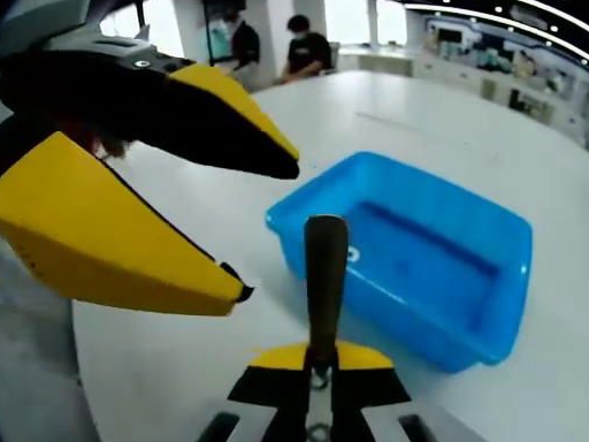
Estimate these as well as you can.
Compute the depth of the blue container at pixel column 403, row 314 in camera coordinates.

4.5 inches

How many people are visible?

Two people are visible in the background.

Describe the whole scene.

A gripper with yellow and black parts reaches over a white table that holds an open, blue plastic bin. People in dark tops are in the background on the left, near bright windows. Cluttered white counters run along the far right side of the room.

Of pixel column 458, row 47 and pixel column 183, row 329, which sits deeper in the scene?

pixel column 458, row 47

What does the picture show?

It shows a wide-angle view of a yellow and black gripper near a blue bin on a white table in a bright room.

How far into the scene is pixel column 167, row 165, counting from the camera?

15.7 inches

